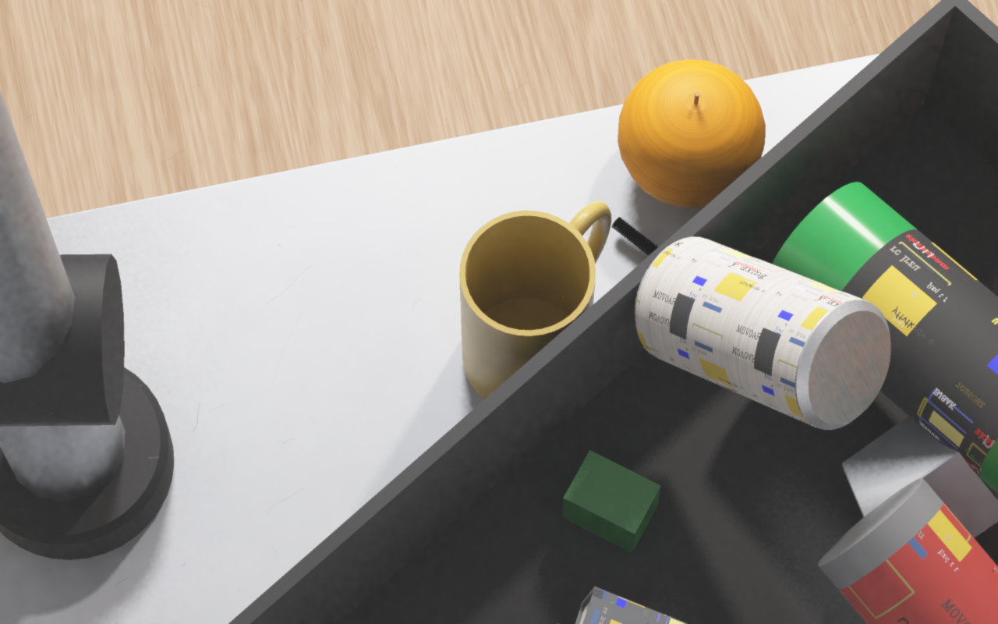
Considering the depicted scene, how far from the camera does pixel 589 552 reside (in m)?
1.462

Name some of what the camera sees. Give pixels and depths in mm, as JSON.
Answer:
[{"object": "block", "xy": [610, 501], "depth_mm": 1438}, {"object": "can", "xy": [763, 331], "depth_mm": 1324}]

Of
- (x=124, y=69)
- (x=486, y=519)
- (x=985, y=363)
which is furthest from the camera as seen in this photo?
(x=124, y=69)

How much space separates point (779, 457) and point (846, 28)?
0.941m

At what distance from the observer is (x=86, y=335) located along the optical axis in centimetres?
127.3

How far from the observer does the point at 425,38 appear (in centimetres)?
235.1

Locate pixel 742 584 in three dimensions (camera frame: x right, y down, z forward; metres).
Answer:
(0.130, 0.145, 1.456)

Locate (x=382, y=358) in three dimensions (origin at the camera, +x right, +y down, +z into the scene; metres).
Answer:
(-0.064, 0.026, 1.508)

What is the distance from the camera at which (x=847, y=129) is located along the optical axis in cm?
147.9

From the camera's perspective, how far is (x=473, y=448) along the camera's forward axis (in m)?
1.393

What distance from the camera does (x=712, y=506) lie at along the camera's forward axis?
1.472 m

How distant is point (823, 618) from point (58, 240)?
473 millimetres

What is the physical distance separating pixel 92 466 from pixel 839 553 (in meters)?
0.385

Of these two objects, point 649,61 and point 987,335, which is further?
point 649,61

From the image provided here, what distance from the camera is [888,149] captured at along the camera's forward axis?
1.553 m

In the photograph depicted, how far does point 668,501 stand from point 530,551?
0.080 meters

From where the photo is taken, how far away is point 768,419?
149.1 centimetres

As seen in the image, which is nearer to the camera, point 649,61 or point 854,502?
point 854,502
